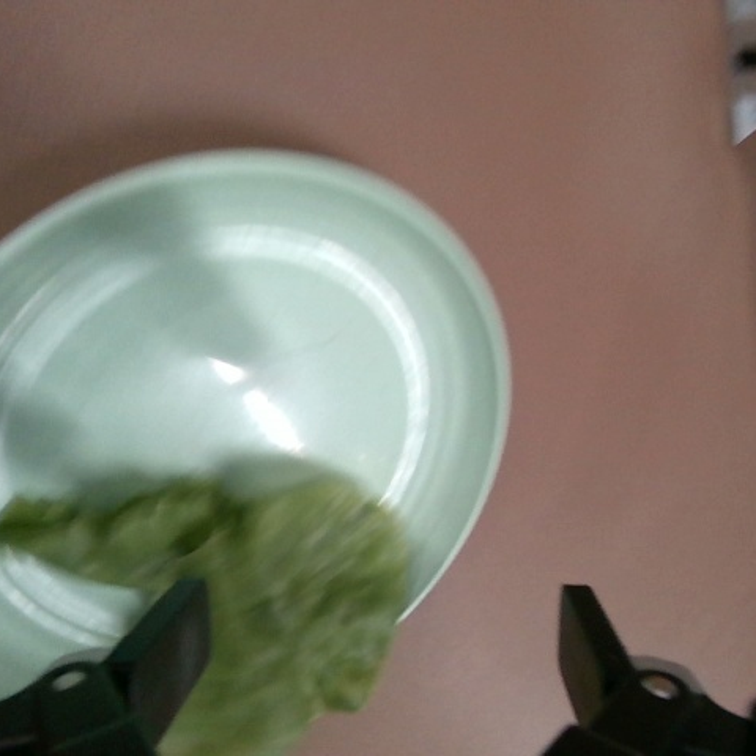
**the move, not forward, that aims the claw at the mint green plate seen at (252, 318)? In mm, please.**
left 44, then up 80

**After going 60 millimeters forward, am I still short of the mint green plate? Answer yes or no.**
no

